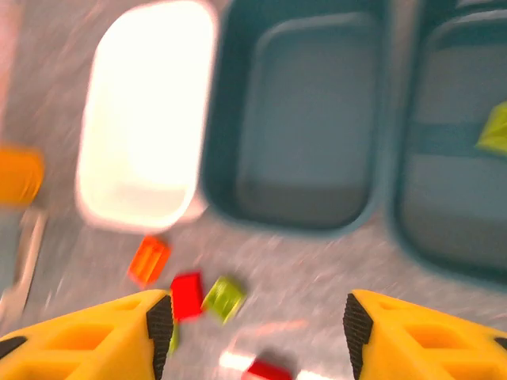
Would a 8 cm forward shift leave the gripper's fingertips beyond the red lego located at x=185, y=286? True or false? false
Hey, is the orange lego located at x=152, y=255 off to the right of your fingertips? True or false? false
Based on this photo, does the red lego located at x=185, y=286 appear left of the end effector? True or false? true
